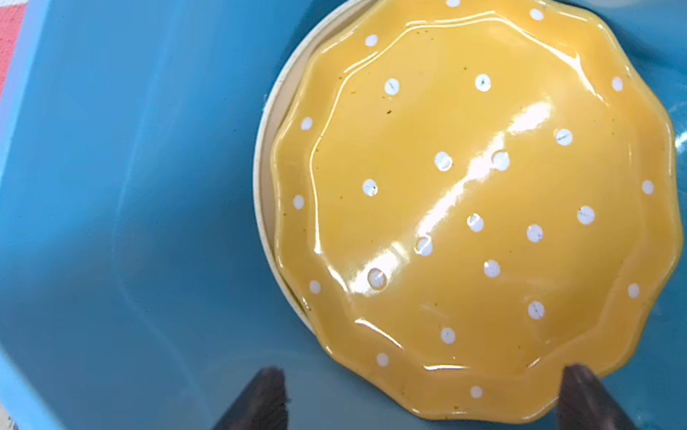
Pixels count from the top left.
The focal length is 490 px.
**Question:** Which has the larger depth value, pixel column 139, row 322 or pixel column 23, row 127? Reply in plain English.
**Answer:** Pixel column 139, row 322 is deeper.

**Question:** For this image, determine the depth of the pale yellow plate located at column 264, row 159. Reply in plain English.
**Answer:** It's about 25.8 cm away.

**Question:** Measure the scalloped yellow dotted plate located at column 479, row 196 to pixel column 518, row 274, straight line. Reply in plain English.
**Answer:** I get 3.9 cm.

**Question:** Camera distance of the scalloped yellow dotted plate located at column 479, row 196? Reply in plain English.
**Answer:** I'd say 23.7 cm.

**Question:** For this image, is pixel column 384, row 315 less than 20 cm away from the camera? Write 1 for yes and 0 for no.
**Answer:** 0

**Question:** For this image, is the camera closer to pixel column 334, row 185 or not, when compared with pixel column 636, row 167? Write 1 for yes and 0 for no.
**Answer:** 0

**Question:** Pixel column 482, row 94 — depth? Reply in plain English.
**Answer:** Maybe 22.9 cm.

